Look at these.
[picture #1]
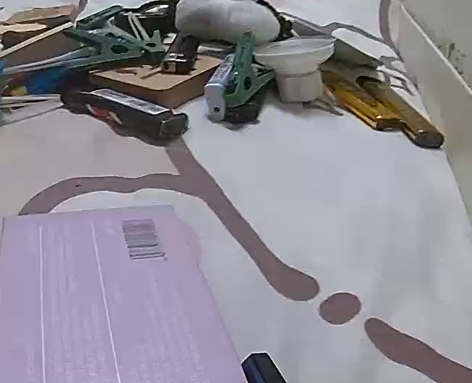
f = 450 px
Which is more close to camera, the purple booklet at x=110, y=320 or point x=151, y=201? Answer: purple booklet at x=110, y=320
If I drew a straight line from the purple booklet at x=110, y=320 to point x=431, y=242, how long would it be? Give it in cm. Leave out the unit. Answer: 13.3
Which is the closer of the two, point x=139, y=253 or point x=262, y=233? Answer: point x=139, y=253
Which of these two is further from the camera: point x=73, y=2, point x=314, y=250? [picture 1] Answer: point x=73, y=2
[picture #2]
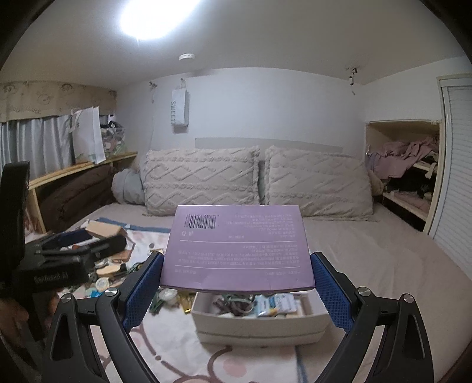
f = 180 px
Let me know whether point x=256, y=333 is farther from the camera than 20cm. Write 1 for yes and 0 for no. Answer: 1
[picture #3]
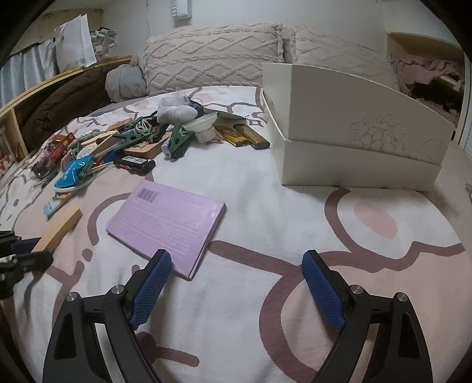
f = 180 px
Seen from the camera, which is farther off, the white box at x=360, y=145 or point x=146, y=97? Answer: point x=146, y=97
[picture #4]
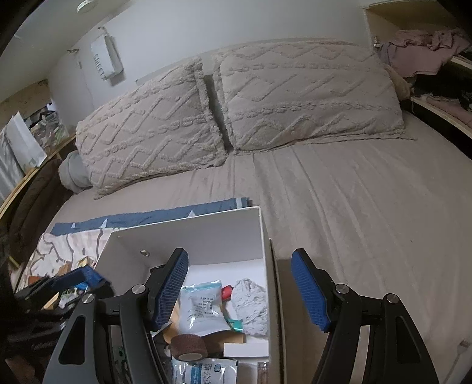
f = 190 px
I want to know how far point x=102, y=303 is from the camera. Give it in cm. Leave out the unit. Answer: 6.2
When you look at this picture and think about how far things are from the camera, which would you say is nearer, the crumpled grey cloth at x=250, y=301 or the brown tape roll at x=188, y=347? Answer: brown tape roll
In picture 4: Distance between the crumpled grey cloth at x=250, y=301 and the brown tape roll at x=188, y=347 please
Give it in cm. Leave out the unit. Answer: 9.5
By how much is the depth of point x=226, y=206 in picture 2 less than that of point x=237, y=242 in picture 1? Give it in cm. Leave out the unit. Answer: 2.8
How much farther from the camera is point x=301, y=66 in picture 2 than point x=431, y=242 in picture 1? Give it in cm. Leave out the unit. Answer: 81.2
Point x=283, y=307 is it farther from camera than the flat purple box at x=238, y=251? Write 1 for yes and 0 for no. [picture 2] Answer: 1
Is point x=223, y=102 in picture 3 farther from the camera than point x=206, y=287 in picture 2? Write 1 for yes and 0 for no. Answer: 1
